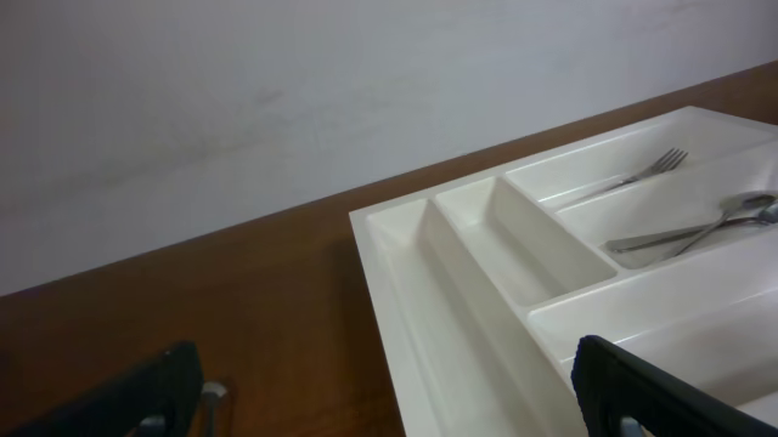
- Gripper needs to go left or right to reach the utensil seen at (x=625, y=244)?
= right
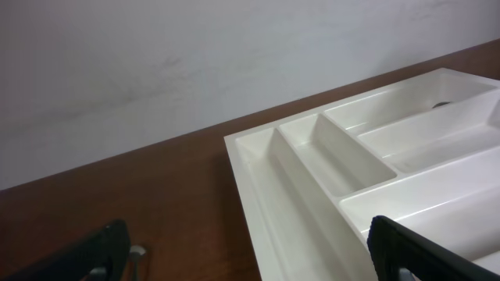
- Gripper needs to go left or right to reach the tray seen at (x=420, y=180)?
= right
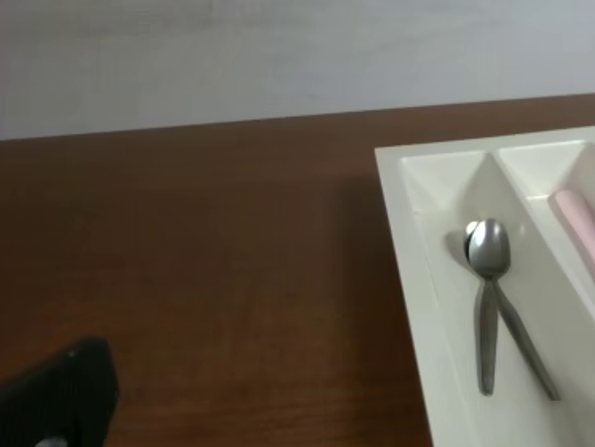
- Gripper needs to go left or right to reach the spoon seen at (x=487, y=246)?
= right
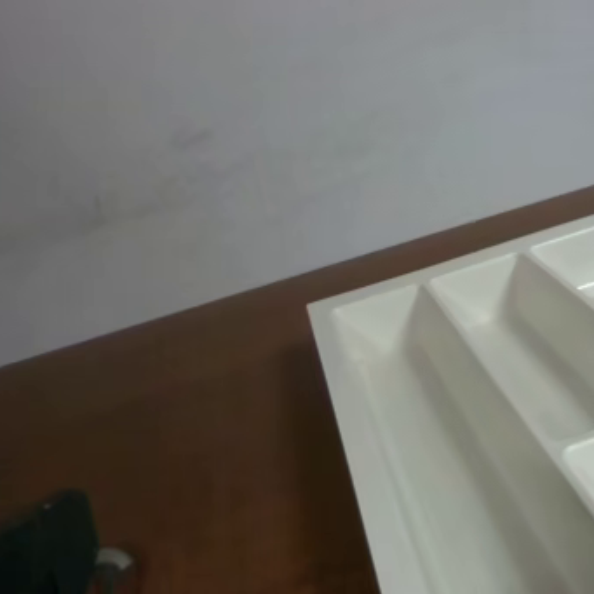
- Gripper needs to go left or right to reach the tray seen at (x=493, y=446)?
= right
